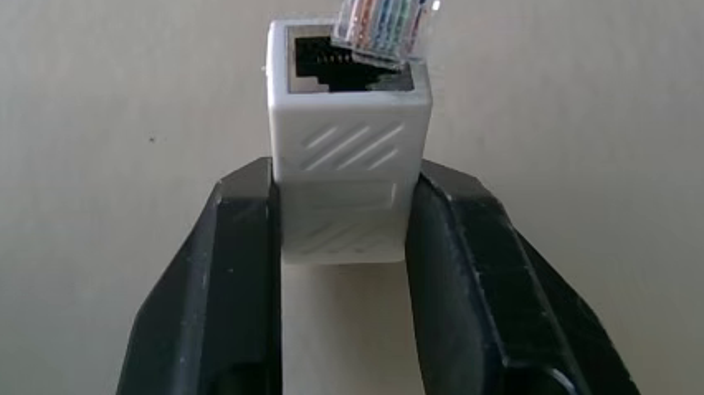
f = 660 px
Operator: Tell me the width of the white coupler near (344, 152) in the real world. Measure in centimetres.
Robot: 2.0
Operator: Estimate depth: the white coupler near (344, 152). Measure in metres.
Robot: 0.086
